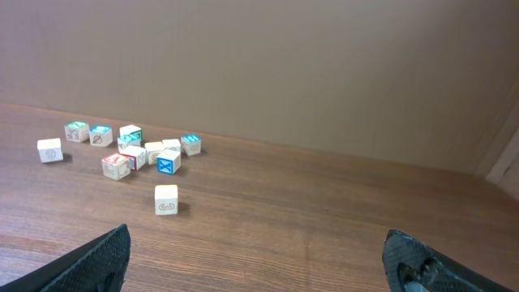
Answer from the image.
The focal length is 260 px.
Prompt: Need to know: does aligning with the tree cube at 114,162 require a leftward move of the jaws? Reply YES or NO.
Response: YES

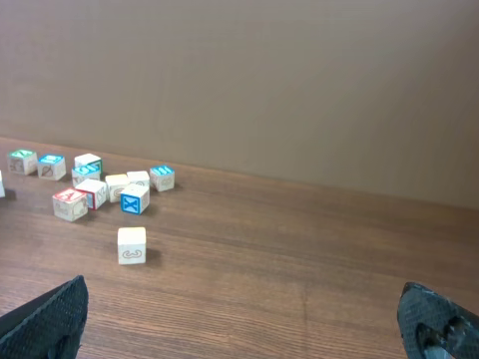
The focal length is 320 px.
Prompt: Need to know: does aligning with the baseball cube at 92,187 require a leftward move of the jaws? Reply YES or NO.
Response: YES

